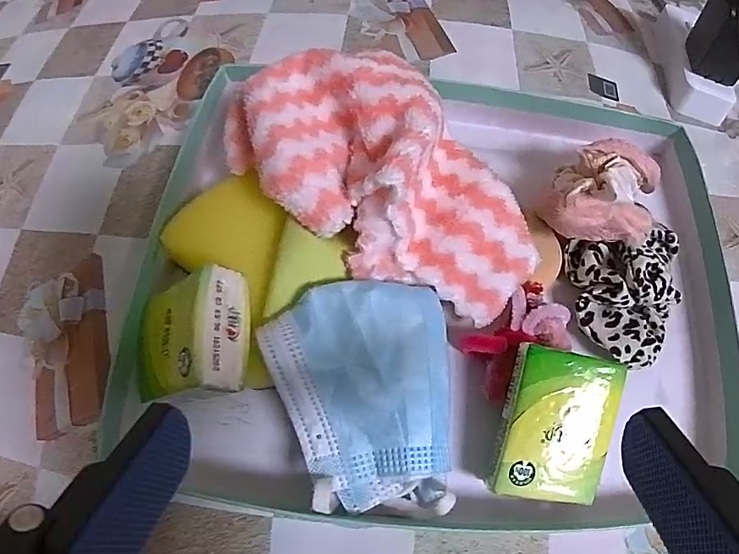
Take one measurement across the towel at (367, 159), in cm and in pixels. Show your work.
Physical span ~ 15.3 cm
Edges: (265, 70), (516, 287)
Span in the image = sqrt((516 - 265)**2 + (287 - 70)**2) = 332 px
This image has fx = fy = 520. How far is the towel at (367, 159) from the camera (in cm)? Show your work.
Distance from the camera = focal length * physical span / span in the image = 520 * 15.3 / 332 = 24.0 cm
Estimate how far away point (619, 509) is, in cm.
20.8
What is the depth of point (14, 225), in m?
0.26
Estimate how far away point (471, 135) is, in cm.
30.4
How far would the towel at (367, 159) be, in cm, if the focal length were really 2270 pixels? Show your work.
Distance from the camera = focal length * physical span / span in the image = 2270 * 15.3 / 332 = 104.6 cm
